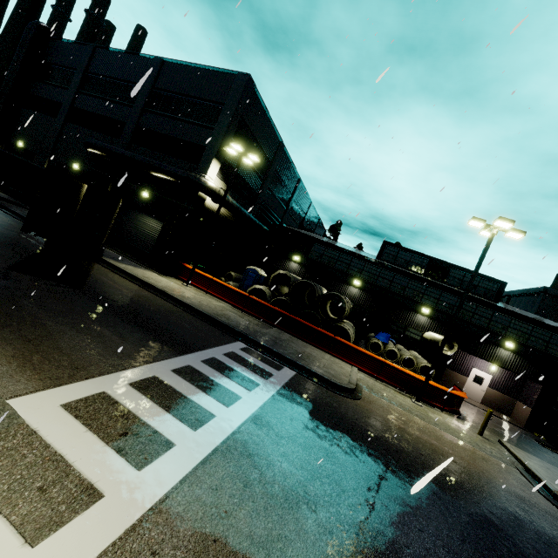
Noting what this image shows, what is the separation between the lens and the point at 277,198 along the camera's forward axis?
31375mm

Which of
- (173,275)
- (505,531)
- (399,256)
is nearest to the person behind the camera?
(505,531)

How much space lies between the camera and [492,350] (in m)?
21.5

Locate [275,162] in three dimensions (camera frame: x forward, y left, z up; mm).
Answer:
(27359, 299, 11414)

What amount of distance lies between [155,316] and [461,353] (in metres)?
24.6

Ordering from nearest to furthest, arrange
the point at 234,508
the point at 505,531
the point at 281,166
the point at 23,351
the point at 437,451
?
the point at 234,508
the point at 23,351
the point at 505,531
the point at 437,451
the point at 281,166

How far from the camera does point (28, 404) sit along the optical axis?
4.45 metres

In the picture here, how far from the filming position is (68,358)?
19.7ft

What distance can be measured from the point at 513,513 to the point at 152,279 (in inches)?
679

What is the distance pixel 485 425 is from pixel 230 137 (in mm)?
22800

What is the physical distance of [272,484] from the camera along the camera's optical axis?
4.98 metres

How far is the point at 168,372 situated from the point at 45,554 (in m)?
4.48

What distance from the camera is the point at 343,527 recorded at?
4.71 meters

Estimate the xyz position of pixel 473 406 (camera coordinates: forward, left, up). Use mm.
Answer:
(20734, -14482, -9492)

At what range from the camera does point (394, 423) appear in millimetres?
10609

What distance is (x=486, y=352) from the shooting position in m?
21.6

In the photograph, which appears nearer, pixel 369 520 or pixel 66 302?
pixel 369 520

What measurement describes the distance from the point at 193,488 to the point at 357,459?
444 cm

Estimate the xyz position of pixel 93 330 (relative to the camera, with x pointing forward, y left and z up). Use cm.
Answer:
(775, 515, -142)

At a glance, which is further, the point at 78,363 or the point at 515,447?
the point at 515,447

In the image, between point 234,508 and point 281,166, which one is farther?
point 281,166

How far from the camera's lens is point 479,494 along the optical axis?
791 cm

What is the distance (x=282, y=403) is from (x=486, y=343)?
20.9 m
